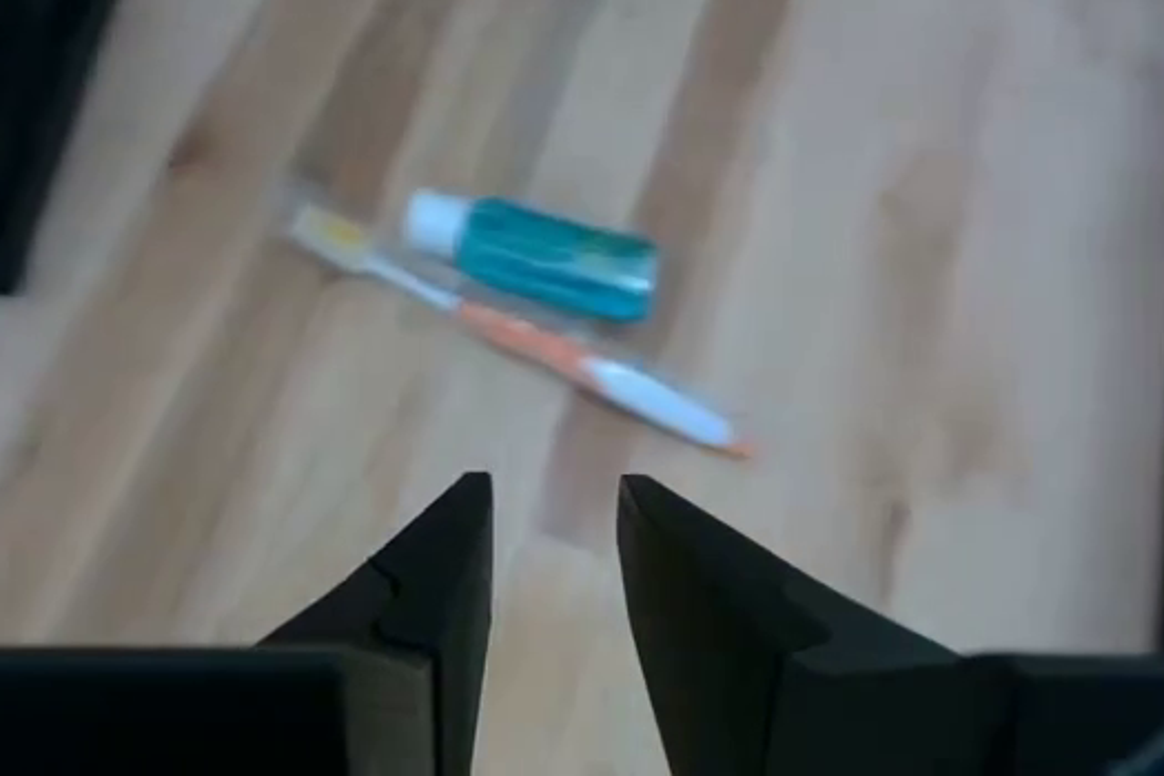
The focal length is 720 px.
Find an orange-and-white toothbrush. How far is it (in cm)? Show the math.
Location: (322, 231)
Endpoints: (291, 216), (750, 453)
Size in pixels = √((750 - 291)² + (453 - 216)²) = 517 px
Physical size ≈ 19.2 cm
Depth = focal length × physical size / size in pixels = 720 × 19.2 / 517 = 26.7 cm
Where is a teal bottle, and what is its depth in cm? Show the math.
Location: (579, 267)
Endpoints: (404, 219), (652, 288)
Size in pixels = √((652 - 404)² + (288 - 219)²) = 257 px
Physical size ≈ 9.2 cm
Depth = focal length × physical size / size in pixels = 720 × 9.2 / 257 = 25.8 cm
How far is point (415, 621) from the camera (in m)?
0.063
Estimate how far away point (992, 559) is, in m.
0.259
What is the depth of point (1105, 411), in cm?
27.7
